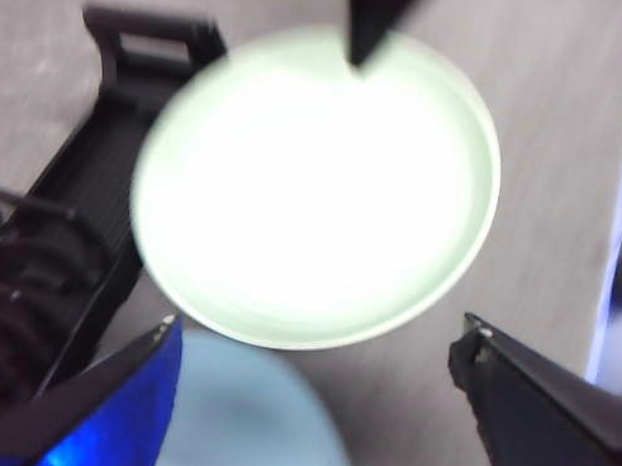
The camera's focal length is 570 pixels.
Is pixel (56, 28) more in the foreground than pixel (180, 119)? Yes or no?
no

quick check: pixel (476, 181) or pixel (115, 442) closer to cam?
pixel (115, 442)

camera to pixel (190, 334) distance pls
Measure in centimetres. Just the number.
35.9

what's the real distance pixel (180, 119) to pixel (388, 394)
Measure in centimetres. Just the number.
19.6

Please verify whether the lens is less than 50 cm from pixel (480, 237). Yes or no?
yes

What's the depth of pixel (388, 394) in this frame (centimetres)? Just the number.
32.2

